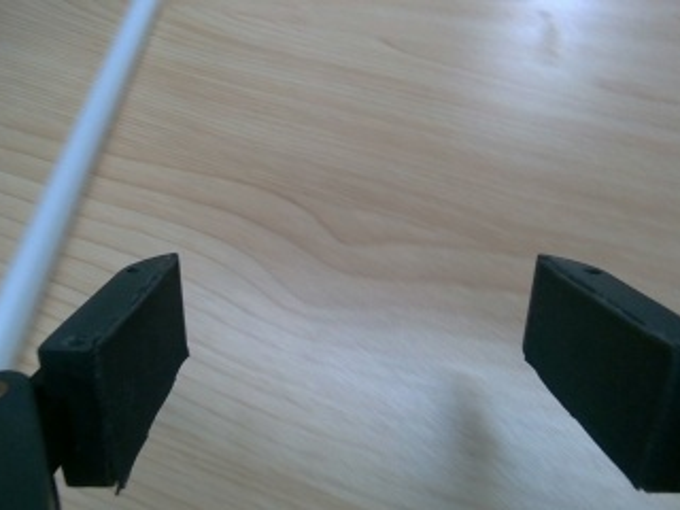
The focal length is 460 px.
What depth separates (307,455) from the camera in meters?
0.122

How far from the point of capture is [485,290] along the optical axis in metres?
0.147

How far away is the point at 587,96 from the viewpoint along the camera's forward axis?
0.190 meters

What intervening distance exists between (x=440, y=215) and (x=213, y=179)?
0.278 ft

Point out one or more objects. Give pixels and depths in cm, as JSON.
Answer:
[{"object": "rod", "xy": [64, 200], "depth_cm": 16.6}]

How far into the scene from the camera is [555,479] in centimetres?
11.9

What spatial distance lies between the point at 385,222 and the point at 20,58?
20.1 centimetres

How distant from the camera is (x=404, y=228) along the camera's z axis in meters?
0.159

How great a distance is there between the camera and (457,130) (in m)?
0.182

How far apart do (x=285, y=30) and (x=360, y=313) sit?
15.0 cm

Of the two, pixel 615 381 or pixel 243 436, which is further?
pixel 243 436

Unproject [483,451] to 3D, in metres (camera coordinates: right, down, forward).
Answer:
(0.037, 0.051, 0.123)

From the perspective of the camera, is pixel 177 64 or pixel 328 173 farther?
pixel 177 64

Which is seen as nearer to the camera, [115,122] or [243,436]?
[243,436]

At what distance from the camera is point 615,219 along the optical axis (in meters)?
0.159

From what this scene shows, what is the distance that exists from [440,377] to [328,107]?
11.7cm

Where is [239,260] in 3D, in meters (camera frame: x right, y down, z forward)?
(-0.034, 0.002, 0.154)

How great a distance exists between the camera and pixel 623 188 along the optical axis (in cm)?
16.6
